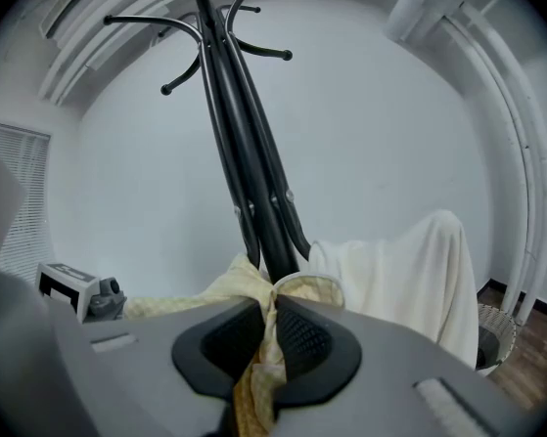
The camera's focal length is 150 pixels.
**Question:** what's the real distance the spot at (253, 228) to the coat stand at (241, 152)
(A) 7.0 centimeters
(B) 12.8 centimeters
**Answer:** (A)

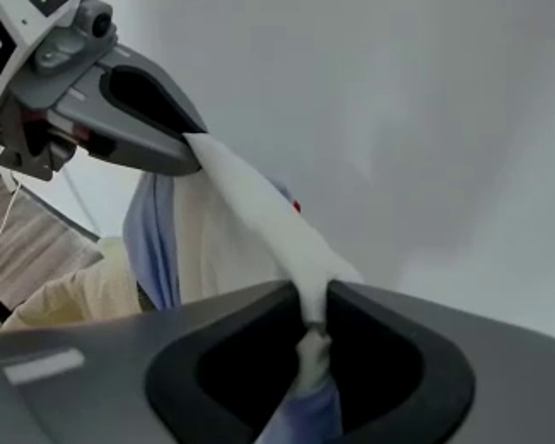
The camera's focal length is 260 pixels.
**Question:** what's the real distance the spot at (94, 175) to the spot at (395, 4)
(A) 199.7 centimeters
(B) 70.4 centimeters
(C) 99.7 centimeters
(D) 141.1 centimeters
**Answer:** (B)

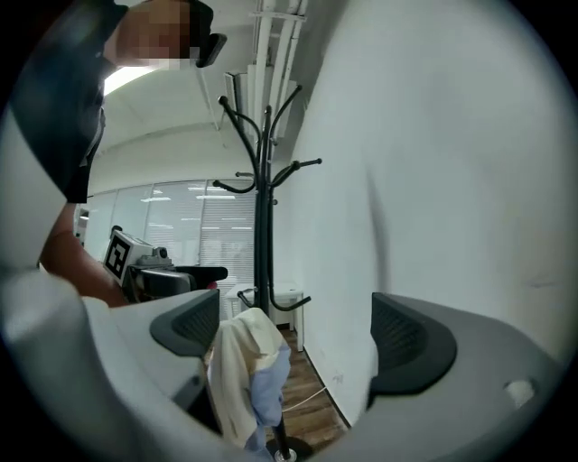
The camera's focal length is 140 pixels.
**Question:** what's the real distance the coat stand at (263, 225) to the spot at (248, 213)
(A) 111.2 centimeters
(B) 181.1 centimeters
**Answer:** (B)

